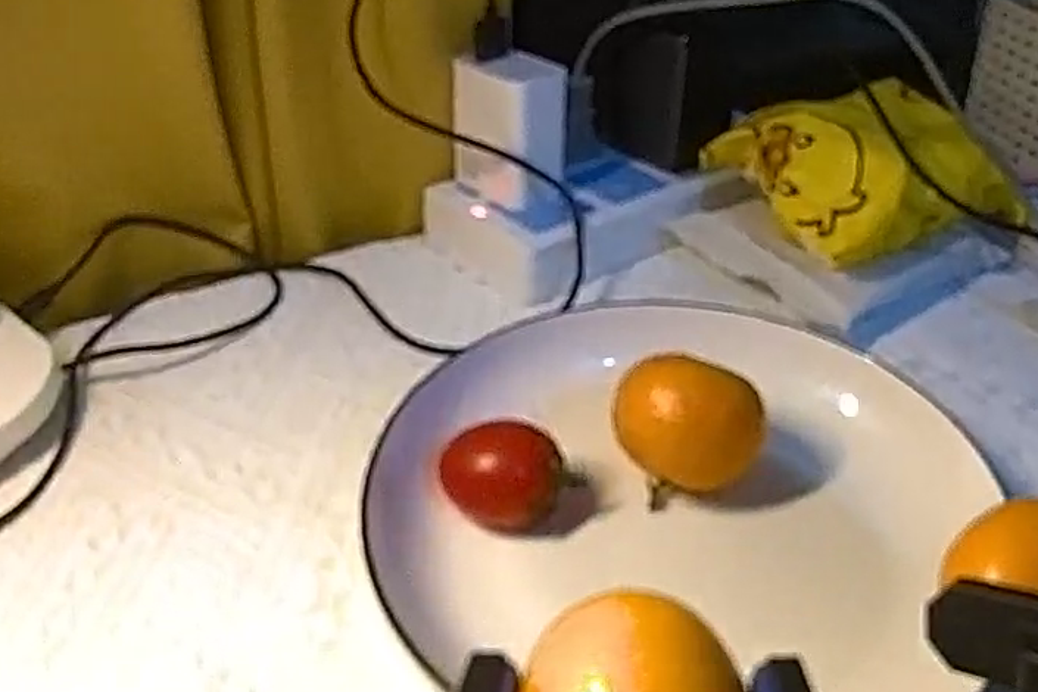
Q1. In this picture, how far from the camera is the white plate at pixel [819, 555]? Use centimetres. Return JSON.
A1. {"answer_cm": 25.5}

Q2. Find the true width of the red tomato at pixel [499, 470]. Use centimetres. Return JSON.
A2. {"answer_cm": 3.3}

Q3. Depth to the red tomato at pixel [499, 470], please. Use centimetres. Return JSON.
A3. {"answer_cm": 23.7}

